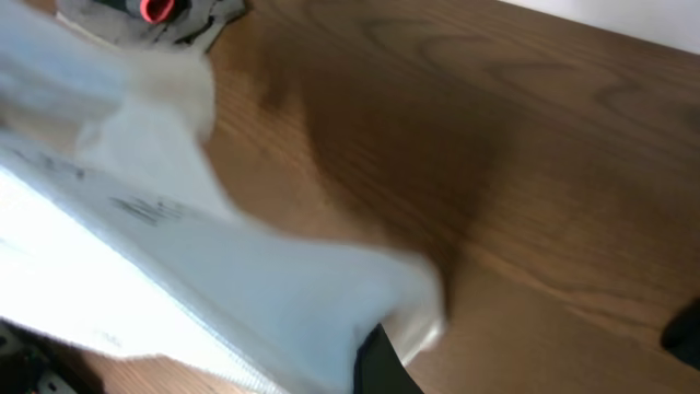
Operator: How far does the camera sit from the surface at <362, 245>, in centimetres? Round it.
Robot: 45
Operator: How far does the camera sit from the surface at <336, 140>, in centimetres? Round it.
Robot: 50
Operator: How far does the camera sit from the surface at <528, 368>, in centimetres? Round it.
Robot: 38
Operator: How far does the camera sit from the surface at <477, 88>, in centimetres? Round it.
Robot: 47
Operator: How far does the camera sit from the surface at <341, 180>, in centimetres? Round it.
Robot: 48
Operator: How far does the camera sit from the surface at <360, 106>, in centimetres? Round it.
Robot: 50
